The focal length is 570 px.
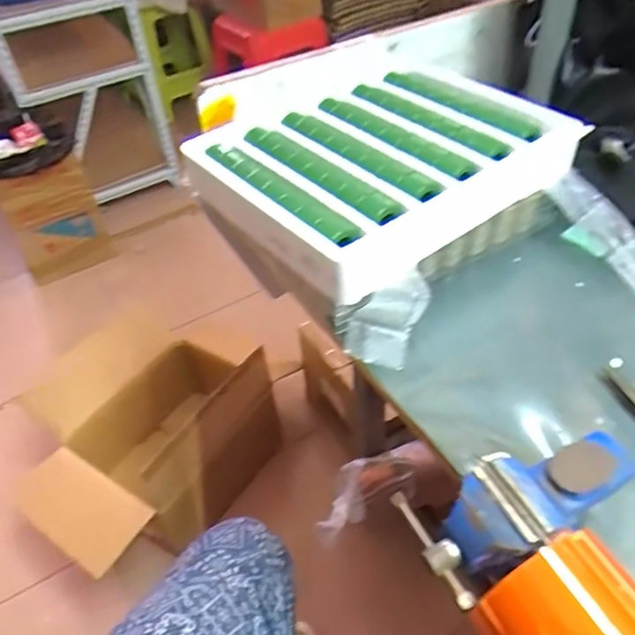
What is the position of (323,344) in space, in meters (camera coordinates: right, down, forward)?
(0.012, 0.055, 1.160)

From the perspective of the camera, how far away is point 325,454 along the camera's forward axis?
122.8 cm

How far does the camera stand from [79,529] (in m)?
0.946

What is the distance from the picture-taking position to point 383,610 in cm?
100.6

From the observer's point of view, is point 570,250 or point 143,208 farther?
point 143,208

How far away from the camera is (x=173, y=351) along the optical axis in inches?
47.82

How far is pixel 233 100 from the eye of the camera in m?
0.627

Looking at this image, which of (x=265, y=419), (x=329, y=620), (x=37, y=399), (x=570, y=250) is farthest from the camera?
(x=37, y=399)

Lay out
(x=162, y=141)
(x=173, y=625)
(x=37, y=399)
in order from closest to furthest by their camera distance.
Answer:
(x=173, y=625) → (x=37, y=399) → (x=162, y=141)

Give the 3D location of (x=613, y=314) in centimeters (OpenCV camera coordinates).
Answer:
(26.6, -0.3, 51.5)

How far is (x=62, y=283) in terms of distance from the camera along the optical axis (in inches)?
66.03

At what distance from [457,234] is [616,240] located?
0.161m

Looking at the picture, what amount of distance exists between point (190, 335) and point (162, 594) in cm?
104.4

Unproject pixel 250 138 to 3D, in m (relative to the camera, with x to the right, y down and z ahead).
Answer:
(-0.069, -0.184, 0.591)

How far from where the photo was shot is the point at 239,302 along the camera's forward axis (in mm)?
1569

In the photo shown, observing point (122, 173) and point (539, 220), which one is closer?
point (539, 220)

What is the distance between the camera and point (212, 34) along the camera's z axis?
1.753 meters

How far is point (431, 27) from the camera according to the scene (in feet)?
2.302

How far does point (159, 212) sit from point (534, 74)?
149.9 cm

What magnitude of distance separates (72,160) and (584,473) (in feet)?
5.137

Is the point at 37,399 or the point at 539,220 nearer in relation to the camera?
the point at 539,220

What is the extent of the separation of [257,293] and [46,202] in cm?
60.8

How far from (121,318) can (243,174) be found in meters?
1.130
